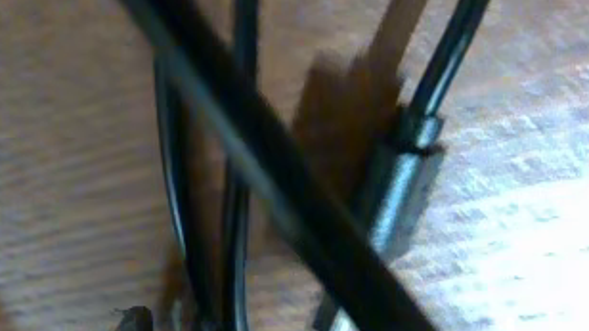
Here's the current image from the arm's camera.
what is distance of the silvery plug at [394, 184] to the camera
Depth: 91 mm.

The surface at [159, 310] — depth?
It's about 101 mm away.

How far away does the surface at [505, 316] sit from the point where this was shot?
102 mm, roughly.

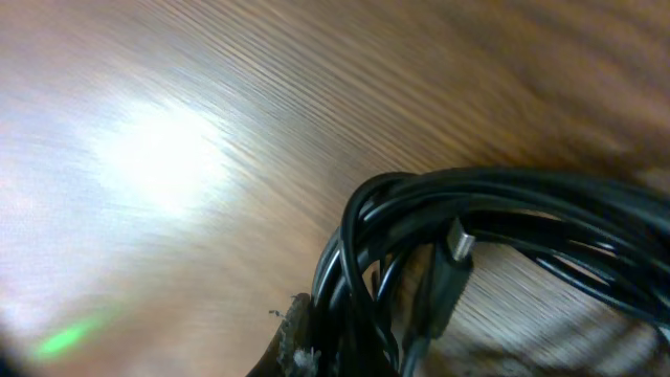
what is distance of the small silvery plug at [459, 246] to the camera
Depth: 84 mm.

The surface at [83, 295] — depth?
It's about 176 mm away.

How far away does the surface at [583, 336] sit from the point where this was shot?
85 mm, roughly.

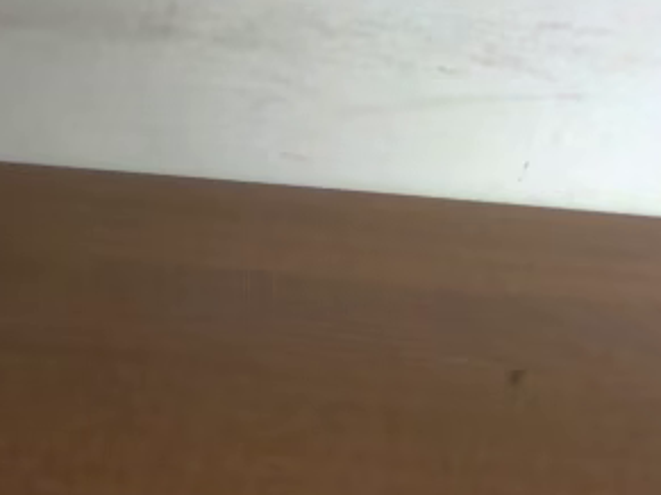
what is distance of the pale wall at [355, 19] to the camera
Depth: 571 mm.

The surface at [432, 30] — depth?
It's about 572 mm away.

How far away does the surface at [582, 357] sit from the point where this was shot?
439 mm, roughly.

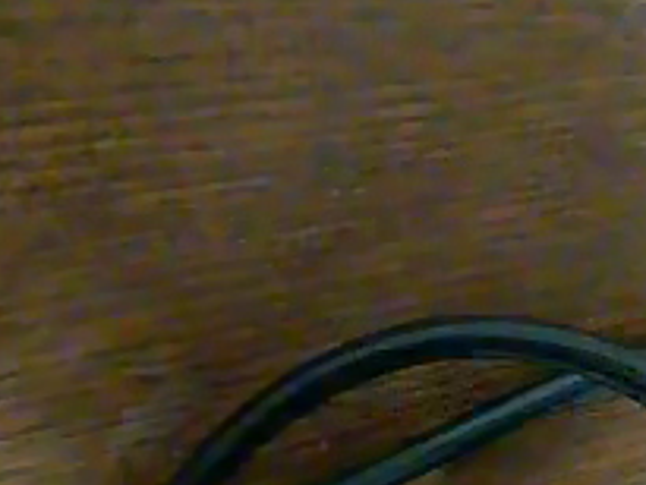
what is distance of the surface at [401, 300] to the camera
Depth: 91 mm.

The surface at [423, 366] — depth?
It's about 95 mm away.

How far away does the surface at [171, 108] sit from the point where this was shot?
76 mm, roughly.

